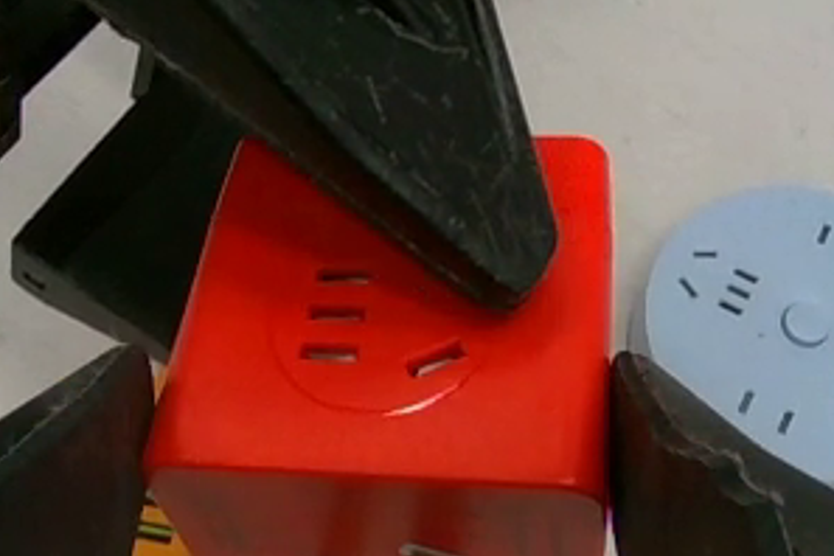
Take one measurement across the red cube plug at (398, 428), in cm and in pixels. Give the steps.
Real size ≈ 5.5 cm
Endpoints: (155, 428), (605, 428)
Size in pixels = 605 − 155 = 450 px
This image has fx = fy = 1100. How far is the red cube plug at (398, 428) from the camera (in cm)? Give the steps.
Depth = focal length × real size ÷ size in pixels = 1100 × 5.5 ÷ 450 = 13.4 cm
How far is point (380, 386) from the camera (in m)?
0.137
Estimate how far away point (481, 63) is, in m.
0.145
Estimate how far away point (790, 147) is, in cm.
40.4
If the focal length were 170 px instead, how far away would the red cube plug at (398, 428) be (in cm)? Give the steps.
Depth = focal length × real size ÷ size in pixels = 170 × 5.5 ÷ 450 = 2.1 cm
